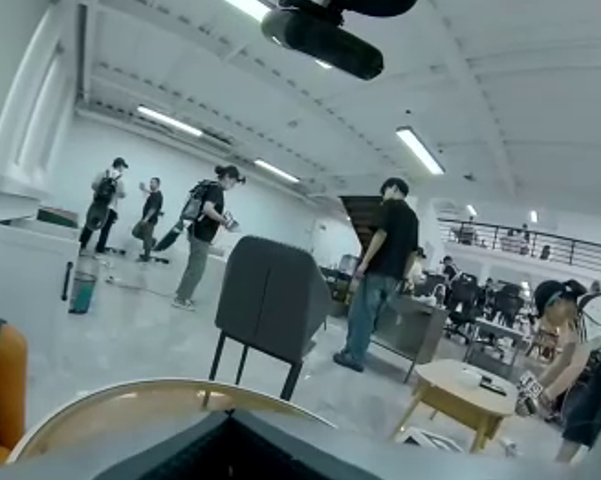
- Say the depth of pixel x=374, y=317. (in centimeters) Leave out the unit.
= 242.4
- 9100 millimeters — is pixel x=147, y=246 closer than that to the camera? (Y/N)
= Y
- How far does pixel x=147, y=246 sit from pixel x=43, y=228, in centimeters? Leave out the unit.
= 381.4
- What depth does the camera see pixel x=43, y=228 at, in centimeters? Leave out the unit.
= 89.5
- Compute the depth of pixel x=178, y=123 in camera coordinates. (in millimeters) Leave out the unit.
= 4124
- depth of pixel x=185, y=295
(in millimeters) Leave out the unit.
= 2706
